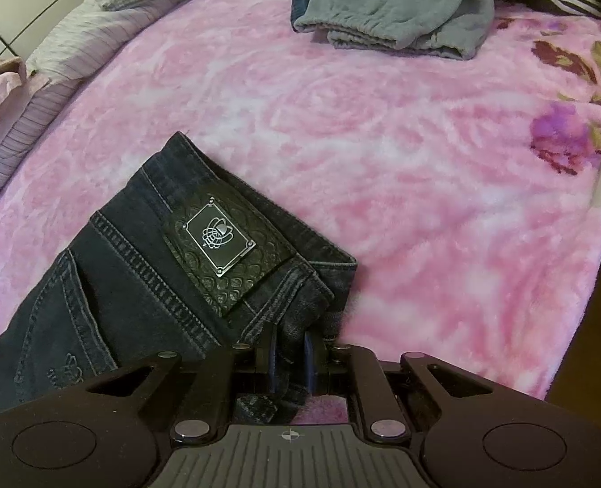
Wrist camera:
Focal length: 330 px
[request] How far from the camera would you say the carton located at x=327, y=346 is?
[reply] This photo doesn't show any carton.
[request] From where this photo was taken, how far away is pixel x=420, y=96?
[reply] 22.5 centimetres
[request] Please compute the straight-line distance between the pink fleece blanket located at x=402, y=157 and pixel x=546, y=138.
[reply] 10.8 centimetres
